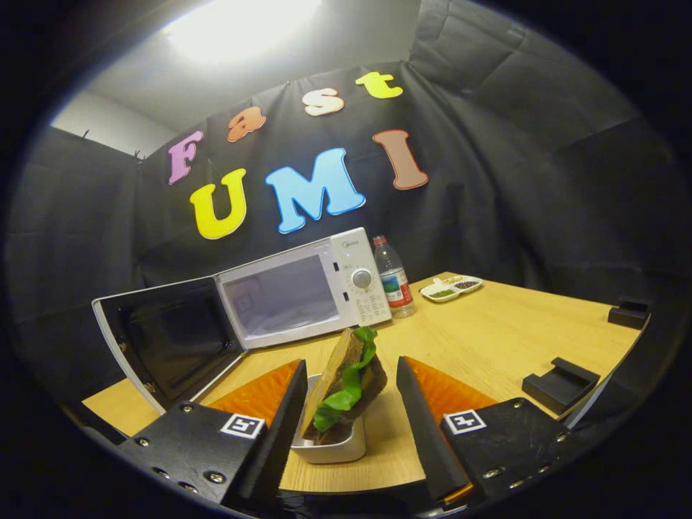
What's farther from the viewpoint: pixel <512, 155> or pixel <202, 316>?

I'd go with pixel <512, 155>.

Give the pixel coordinates of the small white divided dish.

<453, 287>

Along the viewing direction, how far away is the microwave near <301, 292>? Measure in centimetres. Roughly is fine.

I'd estimate 56 cm.

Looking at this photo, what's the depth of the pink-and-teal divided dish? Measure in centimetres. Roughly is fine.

No pink-and-teal divided dish in view, so I can't say.

i need the depth for pixel <265, 116>
Measure in centimetres. Roughly is fine.

I'd estimate 90 cm.

Work out how much farther pixel <233, 373> lies from the camera than the tabletop near <503, 339> does. Measure in centimetres. Roughly is fine.

Looks like 15 cm.

